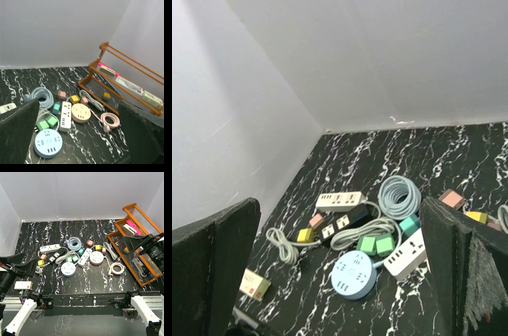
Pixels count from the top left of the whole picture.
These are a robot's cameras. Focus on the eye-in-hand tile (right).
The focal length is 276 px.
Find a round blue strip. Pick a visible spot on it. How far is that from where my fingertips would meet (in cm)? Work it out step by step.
Where the fingertips would meet: at (339, 201), depth ≈ 14.9 cm
Round blue strip: at (353, 275), depth ≈ 63.9 cm
Ahead = object depth − fingertip depth = 63.9 − 14.9 = 49.0 cm
Right of the fingertips ≈ 0.6 cm
Down from the fingertips ≈ 22.7 cm
Straight-line distance = √(ahead² + right² + down²) = √(49.0² + 0.6² + 22.7²) = 54.0 cm
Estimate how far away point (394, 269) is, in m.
0.598
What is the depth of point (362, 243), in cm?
68.7
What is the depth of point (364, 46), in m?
0.809
